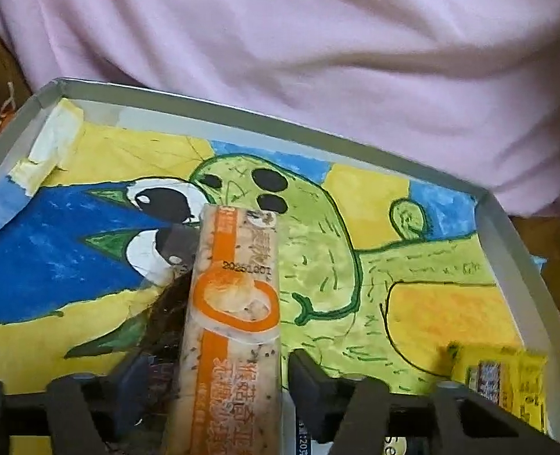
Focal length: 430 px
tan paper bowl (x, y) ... No tan paper bowl visible
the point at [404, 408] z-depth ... 9.3 cm
